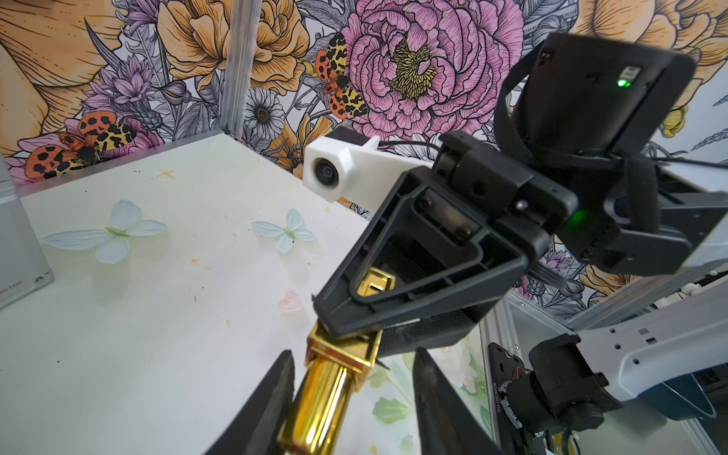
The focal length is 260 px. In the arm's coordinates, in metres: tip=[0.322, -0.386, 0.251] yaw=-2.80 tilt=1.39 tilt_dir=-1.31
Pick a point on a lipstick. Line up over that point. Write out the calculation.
Lipstick: at (321, 398)
Going straight down, the gripper lands at: (356, 364)
Error right in the picture ≈ -0.014 m
Error up in the picture ≈ -0.014 m
Picture right, in the arm's axes = (cos(yaw), sin(yaw)) = (cos(-2.80), sin(-2.80)) = (-0.942, -0.335)
Picture up, in the arm's axes = (-sin(yaw), cos(yaw)) = (0.335, -0.942)
Move = error right × picture right + error up × picture up = -0.014 × (-0.942, -0.335) + (-0.014) × (0.335, -0.942) = (0.008, 0.018) m
Goal = tip + move = (0.322, -0.386) + (0.008, 0.018) = (0.330, -0.368) m
Length of the move = √(0.008² + 0.018²) = 0.01970 m
Lined up to begin with (within 0.02 m)? 0.01970 < 0.02, so yes
